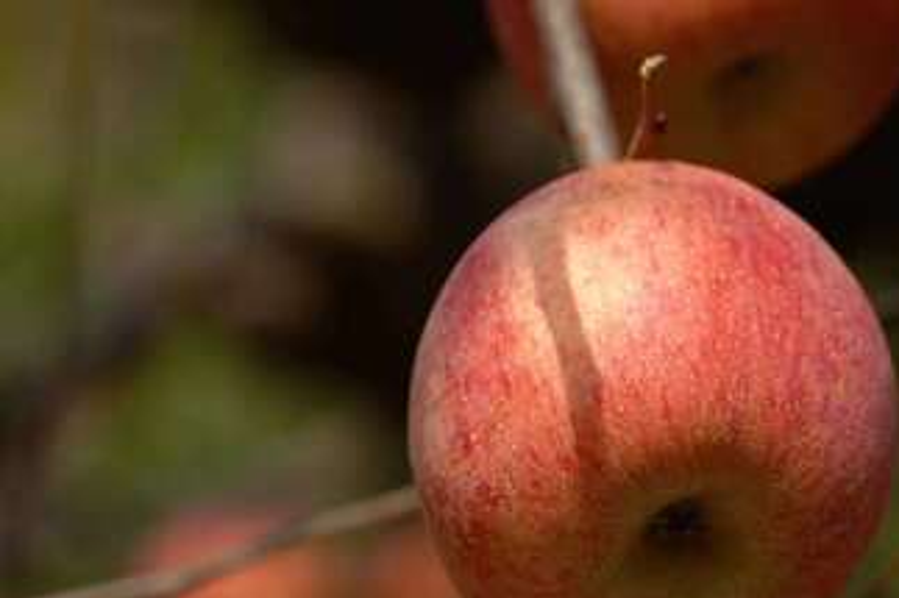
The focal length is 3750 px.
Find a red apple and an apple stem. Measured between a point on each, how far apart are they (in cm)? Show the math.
Red apple: pixel (649, 429), depth ≈ 52.4 cm
Apple stem: pixel (647, 112), depth ≈ 55.3 cm
Difference across the image ≈ 4.7 cm
Depth difference = 55.3 - 52.4 = 2.9 cm
Straight-line distance = sqrt(difference across the image^2 + depth difference^2) = sqrt(4.7^2 + 2.9^2) = 5.5 cm
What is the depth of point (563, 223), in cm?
53.6
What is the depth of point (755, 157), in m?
0.63
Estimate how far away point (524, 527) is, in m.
0.52
